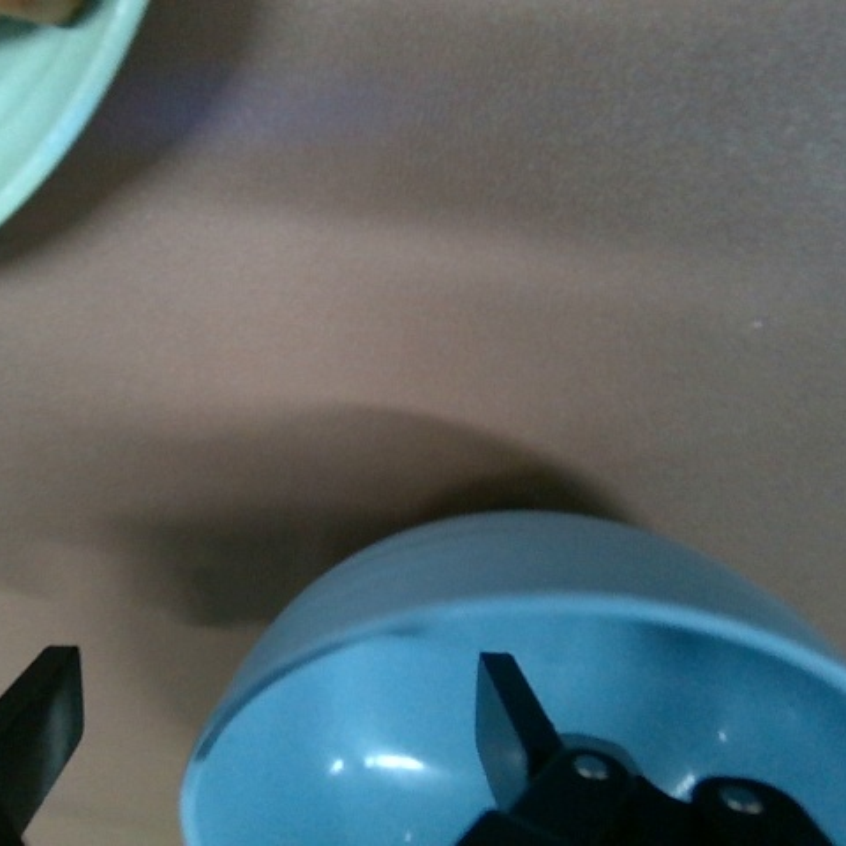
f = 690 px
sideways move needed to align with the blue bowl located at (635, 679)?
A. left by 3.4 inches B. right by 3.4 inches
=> B
